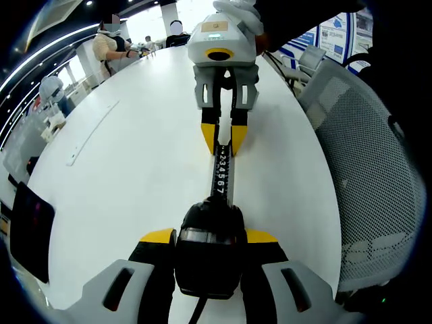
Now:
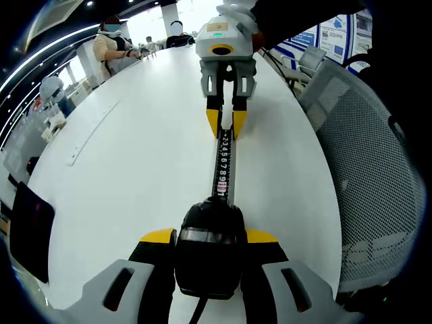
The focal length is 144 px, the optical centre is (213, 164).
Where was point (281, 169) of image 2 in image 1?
[281, 169]
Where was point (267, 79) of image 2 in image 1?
[267, 81]
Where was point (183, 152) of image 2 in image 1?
[183, 153]
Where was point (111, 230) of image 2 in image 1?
[111, 231]
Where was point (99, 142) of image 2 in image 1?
[99, 142]
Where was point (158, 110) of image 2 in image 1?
[158, 110]
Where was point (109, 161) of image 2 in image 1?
[109, 162]
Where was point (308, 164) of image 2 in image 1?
[307, 164]
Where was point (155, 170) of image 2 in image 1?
[155, 171]
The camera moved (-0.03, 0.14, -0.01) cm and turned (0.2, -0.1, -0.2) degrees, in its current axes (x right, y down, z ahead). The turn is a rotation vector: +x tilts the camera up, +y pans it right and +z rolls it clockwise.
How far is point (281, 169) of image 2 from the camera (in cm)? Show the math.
In image 1: (281, 169)
Lens distortion: too large to triangulate
Depth by eye ~ 19.9 cm
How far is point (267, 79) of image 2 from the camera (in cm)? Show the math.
In image 1: (267, 81)
Lens distortion: too large to triangulate
Depth by eye ~ 39.5 cm
